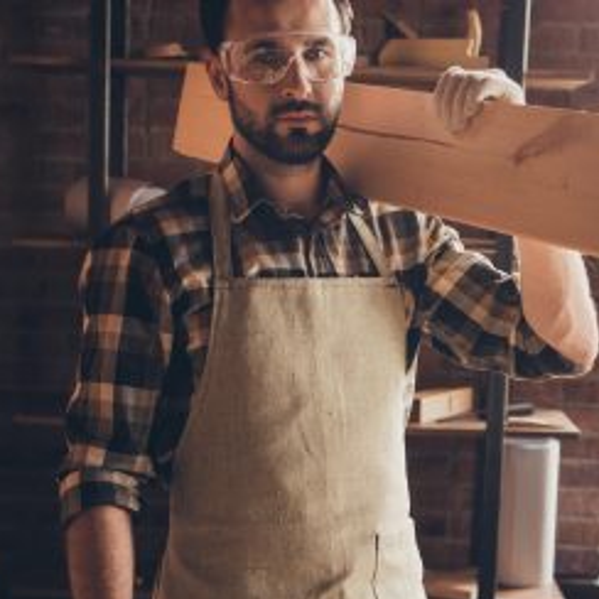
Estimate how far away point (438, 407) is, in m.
3.578
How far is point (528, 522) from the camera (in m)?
3.693
